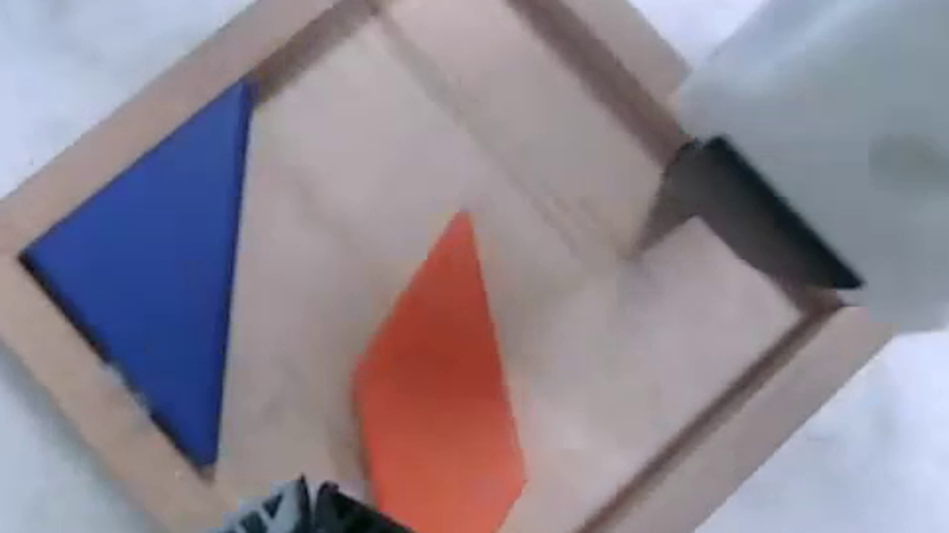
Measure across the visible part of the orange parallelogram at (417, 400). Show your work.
Actual span: about 2.8 cm
Edge pixels: (355, 414), (507, 381)
Span in the image = sqrt((507 - 355)^2 + (414 - 381)^2) = 156 px
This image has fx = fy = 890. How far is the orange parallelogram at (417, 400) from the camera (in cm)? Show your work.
Depth = focal length * actual span / span in the image = 890 * 2.8 / 156 = 16.0 cm
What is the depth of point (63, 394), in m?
0.154
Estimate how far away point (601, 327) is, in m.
0.160
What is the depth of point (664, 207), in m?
0.163
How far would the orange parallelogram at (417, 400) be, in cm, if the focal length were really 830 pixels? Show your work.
Depth = focal length * actual span / span in the image = 830 * 2.8 / 156 = 14.9 cm
